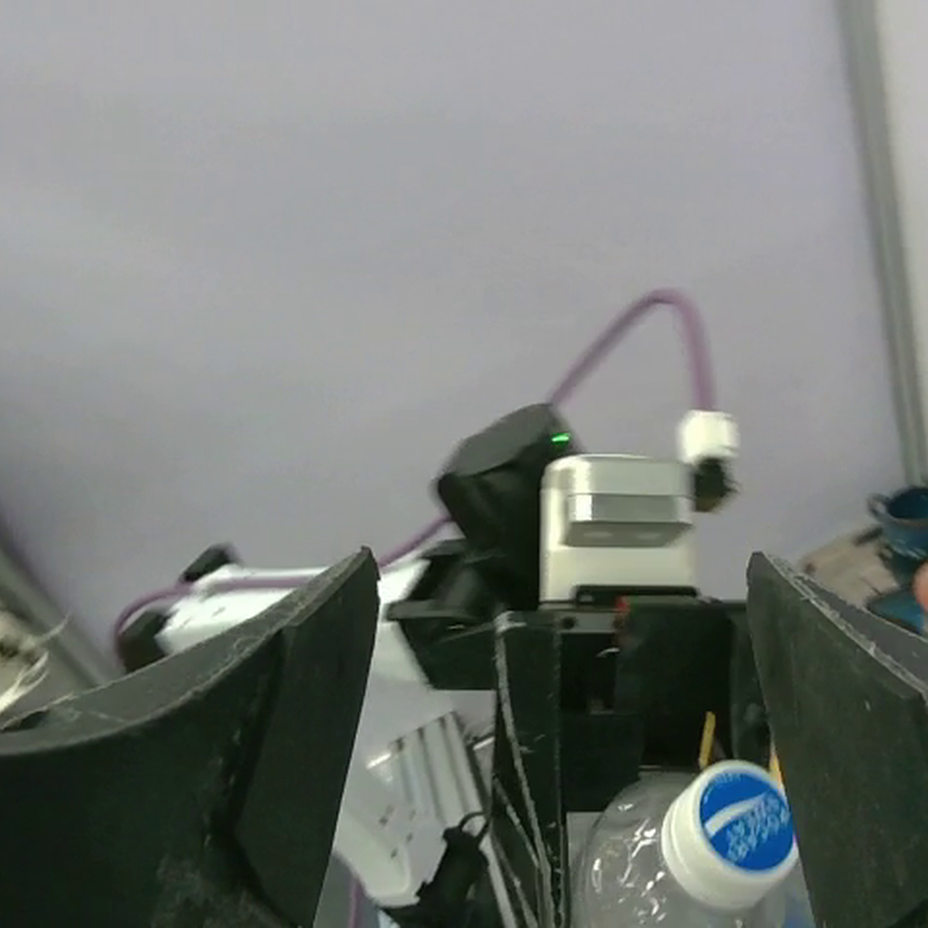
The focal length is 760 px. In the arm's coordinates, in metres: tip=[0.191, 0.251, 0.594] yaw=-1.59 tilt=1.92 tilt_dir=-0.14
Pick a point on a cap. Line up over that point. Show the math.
Cap: at (727, 832)
Spot straight below the gripper: (672, 825)
Offset right in the picture ≈ 0.013 m
Offset up in the picture ≈ -0.004 m
Picture right, in the arm's axes = (cos(yaw), sin(yaw)) = (cos(-1.59), sin(-1.59)) = (-0.019, -1.000)
Picture up, in the arm's axes = (-sin(yaw), cos(yaw)) = (1.000, -0.019)
Move = offset right × picture right + offset up × picture up = 0.013 × (-0.019, -1.000) + (-0.004) × (1.000, -0.019) = (-0.004, -0.013) m
Goal = tip + move = (0.191, 0.251) + (-0.004, -0.013) = (0.187, 0.238) m
Distance to move = √((-0.004)² + (-0.013)²) = 0.014 m
Lined up to begin with (within 0.02 m)? 0.014 < 0.02, so yes
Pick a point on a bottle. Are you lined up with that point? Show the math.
Bottle: at (689, 851)
Spot straight below the gripper: (672, 825)
Offset right in the picture ≈ 0.003 m
Offset up in the picture ≈ -0.006 m
Picture right, in the arm's axes = (cos(yaw), sin(yaw)) = (cos(-1.59), sin(-1.59)) = (-0.019, -1.000)
Picture up, in the arm's axes = (-sin(yaw), cos(yaw)) = (1.000, -0.019)
Move = offset right × picture right + offset up × picture up = 0.003 × (-0.019, -1.000) + (-0.006) × (1.000, -0.019) = (-0.006, -0.003) m
Goal = tip + move = (0.191, 0.251) + (-0.006, -0.003) = (0.185, 0.248) m
Distance to move = √((-0.006)² + (-0.003)²) = 0.007 m
Lined up (within 0.02 m)? 0.007 < 0.02, so yes
